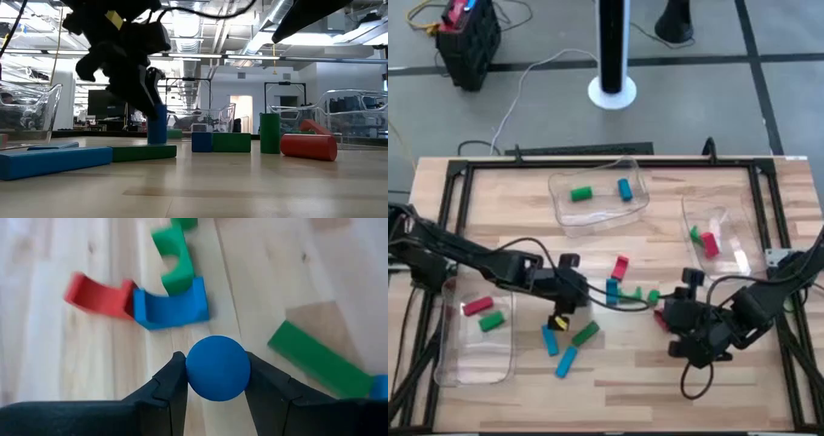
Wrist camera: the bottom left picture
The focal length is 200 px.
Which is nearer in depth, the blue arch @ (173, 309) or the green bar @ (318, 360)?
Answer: The green bar.
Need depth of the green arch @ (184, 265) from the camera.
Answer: 17.0 cm.
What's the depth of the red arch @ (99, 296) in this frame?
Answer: 19.3 cm.
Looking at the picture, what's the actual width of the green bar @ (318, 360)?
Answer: 2.5 cm.
